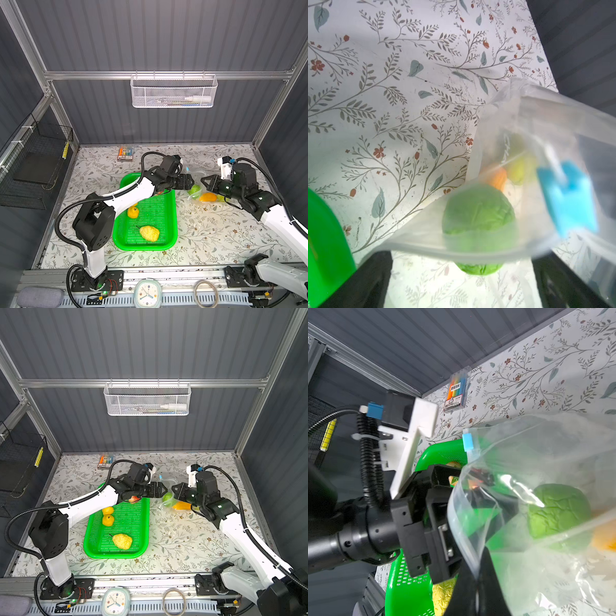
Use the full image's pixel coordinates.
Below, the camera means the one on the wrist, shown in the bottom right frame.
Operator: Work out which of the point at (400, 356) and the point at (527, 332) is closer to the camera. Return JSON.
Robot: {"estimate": "point at (527, 332)"}
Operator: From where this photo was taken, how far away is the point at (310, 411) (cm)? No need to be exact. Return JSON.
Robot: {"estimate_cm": 61}
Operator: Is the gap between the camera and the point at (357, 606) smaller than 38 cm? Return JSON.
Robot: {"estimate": false}
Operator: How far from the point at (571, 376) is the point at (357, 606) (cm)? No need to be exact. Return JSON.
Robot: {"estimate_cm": 90}
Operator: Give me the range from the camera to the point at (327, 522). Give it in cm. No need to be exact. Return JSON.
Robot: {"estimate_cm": 16}
